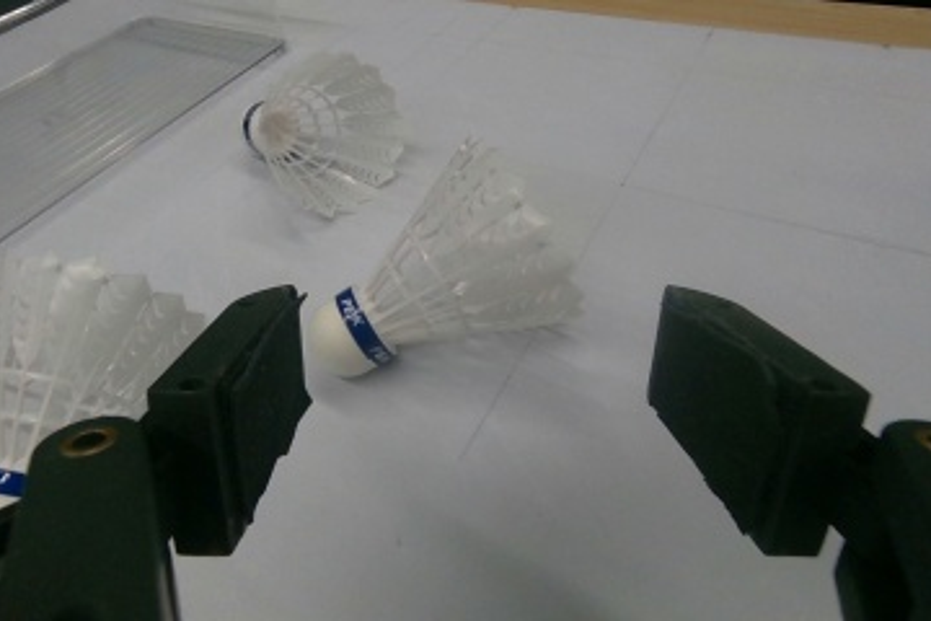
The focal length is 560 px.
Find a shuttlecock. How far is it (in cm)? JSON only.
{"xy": [327, 122], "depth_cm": 25.7}
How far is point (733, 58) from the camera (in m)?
0.285
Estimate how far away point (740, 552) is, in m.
0.134
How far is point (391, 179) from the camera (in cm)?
25.0
